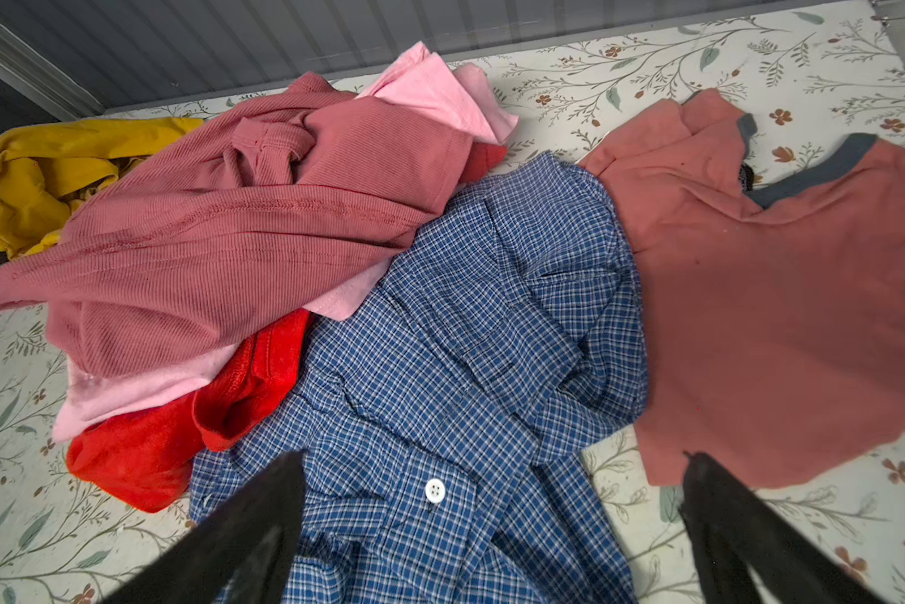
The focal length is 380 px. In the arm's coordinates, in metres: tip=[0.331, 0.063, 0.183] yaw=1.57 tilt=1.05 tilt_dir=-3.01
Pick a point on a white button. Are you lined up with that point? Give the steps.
White button: at (433, 489)
Where the gripper would land if lowered straight down: (551, 496)
Gap right in the picture ≈ -0.069 m
Gap up in the picture ≈ 0.005 m
Picture right, in the arm's axes = (cos(yaw), sin(yaw)) = (cos(1.57), sin(1.57)) = (0.001, 1.000)
Picture up, in the arm's axes = (-sin(yaw), cos(yaw)) = (-1.000, 0.001)
Move = gap right × picture right + gap up × picture up = -0.069 × (0.001, 1.000) + 0.005 × (-1.000, 0.001) = (-0.005, -0.069) m
New position = tip + move = (0.331, 0.063) + (-0.005, -0.069) = (0.326, -0.006) m
Distance to move = √((-0.005)² + (-0.069)²) = 0.069 m
Lined up (within 0.02 m)? 0.069 ≥ 0.02, so no
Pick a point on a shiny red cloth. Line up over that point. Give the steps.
Shiny red cloth: at (135, 454)
Where the gripper would land if lowered straight down: (551, 496)
Gap right in the picture ≈ -0.256 m
Gap up in the picture ≈ 0.025 m
Picture right, in the arm's axes = (cos(yaw), sin(yaw)) = (cos(1.57), sin(1.57)) = (0.001, 1.000)
Picture up, in the arm's axes = (-sin(yaw), cos(yaw)) = (-1.000, 0.001)
Move = gap right × picture right + gap up × picture up = -0.256 × (0.001, 1.000) + 0.025 × (-1.000, 0.001) = (-0.025, -0.256) m
New position = tip + move = (0.331, 0.063) + (-0.025, -0.256) = (0.306, -0.193) m
Distance to move = √((-0.025)² + (-0.256)²) = 0.257 m
Lined up before the move (within 0.02 m)? 0.257 ≥ 0.02, so no
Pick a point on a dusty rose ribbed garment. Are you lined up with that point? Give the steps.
Dusty rose ribbed garment: at (297, 191)
Where the gripper would land if lowered straight down: (551, 496)
Gap right in the picture ≈ -0.148 m
Gap up in the picture ≈ 0.167 m
Picture right, in the arm's axes = (cos(yaw), sin(yaw)) = (cos(1.57), sin(1.57)) = (0.001, 1.000)
Picture up, in the arm's axes = (-sin(yaw), cos(yaw)) = (-1.000, 0.001)
Move = gap right × picture right + gap up × picture up = -0.148 × (0.001, 1.000) + 0.167 × (-1.000, 0.001) = (-0.167, -0.148) m
New position = tip + move = (0.331, 0.063) + (-0.167, -0.148) = (0.164, -0.085) m
Distance to move = √((-0.167)² + (-0.148)²) = 0.223 m
Lined up (within 0.02 m)? 0.223 ≥ 0.02, so no
